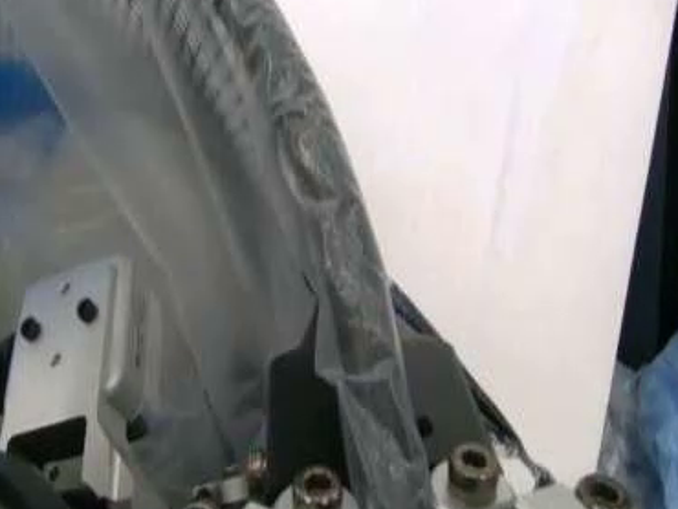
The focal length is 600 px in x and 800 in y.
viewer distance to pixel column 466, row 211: 45 centimeters
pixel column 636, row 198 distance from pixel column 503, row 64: 14 centimeters
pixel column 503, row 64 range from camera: 43 centimeters
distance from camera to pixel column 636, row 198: 48 centimeters
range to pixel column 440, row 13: 42 centimeters
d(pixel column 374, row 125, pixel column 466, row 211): 9 centimeters
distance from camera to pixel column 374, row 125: 42 centimeters
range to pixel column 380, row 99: 42 centimeters
